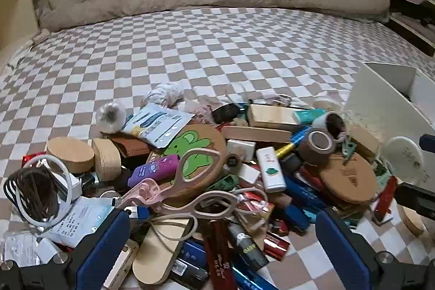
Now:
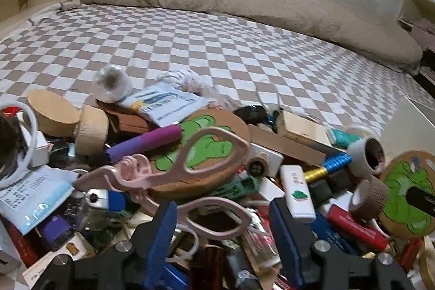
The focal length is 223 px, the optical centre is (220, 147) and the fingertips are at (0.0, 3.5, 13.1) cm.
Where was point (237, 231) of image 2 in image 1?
[229, 209]
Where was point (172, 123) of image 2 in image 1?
[167, 142]
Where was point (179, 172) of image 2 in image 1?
[180, 183]
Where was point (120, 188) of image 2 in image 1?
[144, 205]
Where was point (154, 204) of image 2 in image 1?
[169, 209]
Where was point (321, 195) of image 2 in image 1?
[292, 166]
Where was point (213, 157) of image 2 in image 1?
[201, 166]
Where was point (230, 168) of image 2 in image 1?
[215, 169]
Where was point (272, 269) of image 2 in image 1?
[261, 229]
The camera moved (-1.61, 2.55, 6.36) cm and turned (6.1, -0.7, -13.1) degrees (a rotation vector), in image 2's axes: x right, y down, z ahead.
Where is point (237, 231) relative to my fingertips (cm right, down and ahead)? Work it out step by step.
In image 1: (229, 209)
Lens distortion: small
Without the rotation = (229, 209) rotated by (-6.1, 0.7, 13.1) degrees = (214, 236)
Disparity in x = 214 - 237 = -23 px
Pixels from centre = 214 - 220 = -6 px
Depth = (focal length × move right - pixels from centre × move ahead) / disparity = (223 × (-1.61) - (-6) × 6.36) / (-23) = (-359.03 - (-38.16)) / (-23) = -320.87 / (-23) = 14.0 cm
Right of the camera ≈ 1.1 cm
Down from the camera ≈ 5.5 cm
Offset = (right, down, depth) - fingertips = (1.1, 5.5, 14.0) - (0.0, 3.5, 13.1) = (1.1, 2.0, 0.9) cm
Between the fingers? no
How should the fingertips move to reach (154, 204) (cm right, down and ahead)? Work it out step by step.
In image 1: (169, 209)
Lens distortion: too large to triangulate
Depth ≈ 13.7 cm
Right of the camera ≈ -4.3 cm
Down from the camera ≈ 3.7 cm
Offset = (right, down, depth) - fingertips = (-4.3, 3.7, 13.7) - (0.0, 3.5, 13.1) = (-4.3, 0.2, 0.6) cm
Between the fingers? maybe
